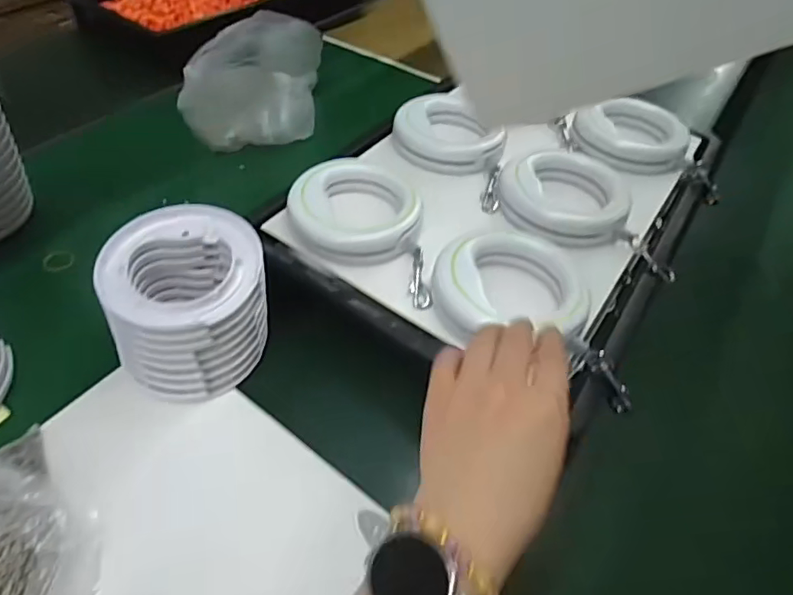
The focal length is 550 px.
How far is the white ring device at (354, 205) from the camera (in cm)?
54.3
